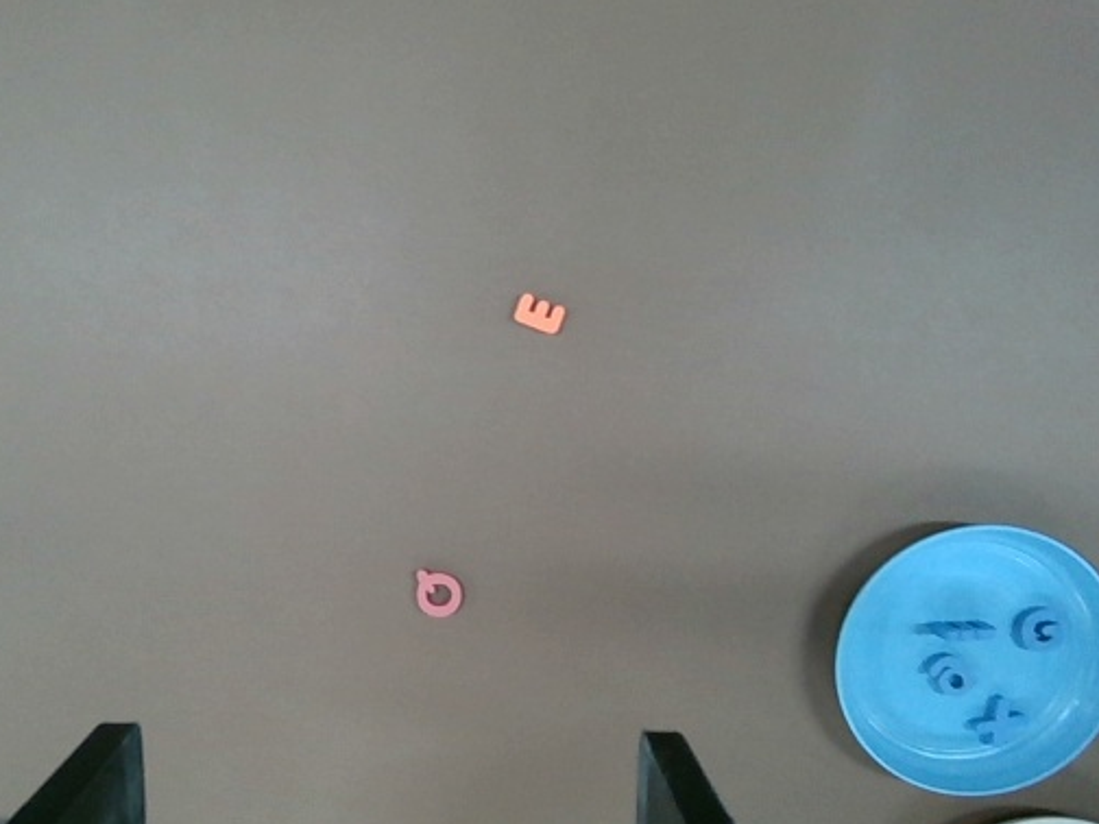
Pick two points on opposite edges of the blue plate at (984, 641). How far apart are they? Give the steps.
Real size ≈ 19.5 cm
Edges: (980, 526), (980, 794)
Size in the image = 794 - 526 = 268 px
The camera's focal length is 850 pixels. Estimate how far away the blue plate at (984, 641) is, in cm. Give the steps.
Depth = focal length × real size / size in the image = 850 × 19.5 / 268 = 61.8 cm
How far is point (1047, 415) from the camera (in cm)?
58.8
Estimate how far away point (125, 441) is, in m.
0.617
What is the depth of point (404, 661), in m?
0.628
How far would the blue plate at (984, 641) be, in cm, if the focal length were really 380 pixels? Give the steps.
Depth = focal length × real size / size in the image = 380 × 19.5 / 268 = 27.6 cm
